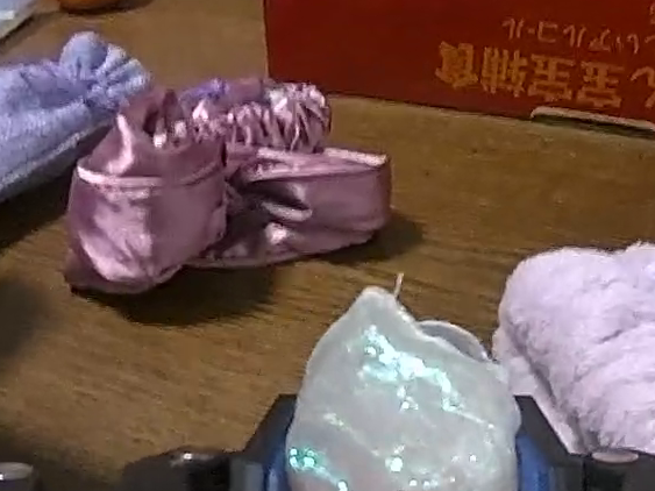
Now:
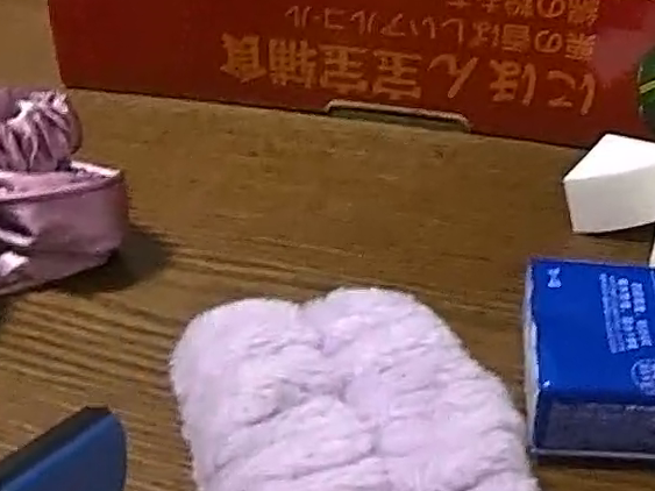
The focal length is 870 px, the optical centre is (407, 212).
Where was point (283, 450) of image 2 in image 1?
[632, 361]
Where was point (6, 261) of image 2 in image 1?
[271, 233]
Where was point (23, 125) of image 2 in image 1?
[285, 111]
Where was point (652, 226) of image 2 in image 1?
out of view
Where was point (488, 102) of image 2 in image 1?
out of view
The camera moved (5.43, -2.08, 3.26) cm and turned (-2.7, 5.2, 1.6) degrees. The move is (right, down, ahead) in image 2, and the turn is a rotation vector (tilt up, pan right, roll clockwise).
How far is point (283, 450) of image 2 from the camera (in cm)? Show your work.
In image 1: (632, 361)
Lens distortion: too large to triangulate
Depth ≈ 14.9 cm
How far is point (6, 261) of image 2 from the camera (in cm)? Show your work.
In image 1: (271, 233)
Lens distortion: too large to triangulate
Depth ≈ 24.7 cm
